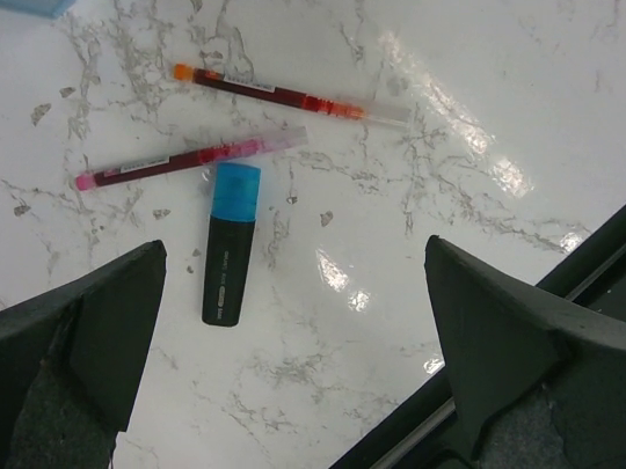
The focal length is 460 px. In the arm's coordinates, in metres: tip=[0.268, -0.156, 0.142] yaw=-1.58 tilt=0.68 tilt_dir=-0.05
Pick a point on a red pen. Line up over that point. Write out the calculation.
Red pen: pixel (281, 139)
Where the gripper would land: (290, 179)
Error right in the image ≈ -0.005 m
Error up in the image ≈ 0.026 m
Image right, in the arm's axes = (cos(yaw), sin(yaw)) = (cos(-1.58), sin(-1.58)) = (-0.009, -1.000)
Image up, in the arm's axes = (-sin(yaw), cos(yaw)) = (1.000, -0.009)
Move = error right × image right + error up × image up = -0.005 × (-0.009, -1.000) + 0.026 × (1.000, -0.009) = (0.026, 0.005) m
Goal = tip + move = (0.268, -0.156) + (0.026, 0.005) = (0.294, -0.151) m
Length of the move = √(0.026² + 0.005²) = 0.026 m
Lined up already (within 0.02 m)? 0.026 ≥ 0.02, so no
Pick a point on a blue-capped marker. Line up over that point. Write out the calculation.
Blue-capped marker: pixel (237, 182)
Where the gripper would land: (290, 179)
Error right in the image ≈ -0.031 m
Error up in the image ≈ 0.001 m
Image right, in the arm's axes = (cos(yaw), sin(yaw)) = (cos(-1.58), sin(-1.58)) = (-0.009, -1.000)
Image up, in the arm's axes = (-sin(yaw), cos(yaw)) = (1.000, -0.009)
Move = error right × image right + error up × image up = -0.031 × (-0.009, -1.000) + 0.001 × (1.000, -0.009) = (0.001, 0.031) m
Goal = tip + move = (0.268, -0.156) + (0.001, 0.031) = (0.269, -0.125) m
Length of the move = √(0.001² + 0.031²) = 0.031 m
Lined up already (within 0.02 m)? 0.031 ≥ 0.02, so no
